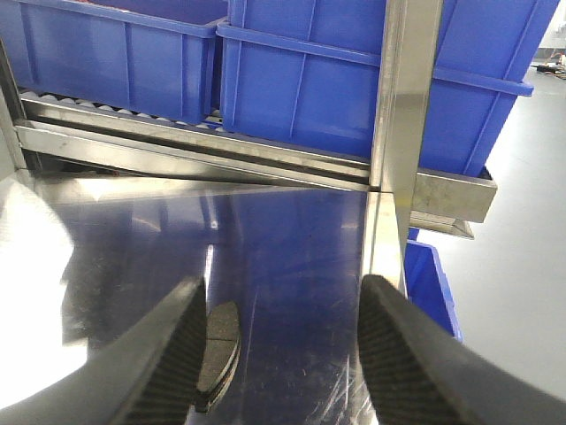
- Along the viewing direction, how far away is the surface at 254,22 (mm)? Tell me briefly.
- The surface at 254,22 has a depth from the camera of 666 millimetres.
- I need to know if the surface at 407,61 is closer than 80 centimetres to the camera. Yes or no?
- yes
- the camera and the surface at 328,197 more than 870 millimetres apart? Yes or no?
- no
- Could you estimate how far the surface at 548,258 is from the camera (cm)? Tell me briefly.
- From where the picture was taken, the surface at 548,258 is about 174 centimetres away.
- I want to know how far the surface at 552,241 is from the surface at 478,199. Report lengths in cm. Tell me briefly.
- The 3D distance between the surface at 552,241 and the surface at 478,199 comes to 140 centimetres.
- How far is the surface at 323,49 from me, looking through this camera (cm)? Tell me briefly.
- The camera is separated from the surface at 323,49 by 65 centimetres.
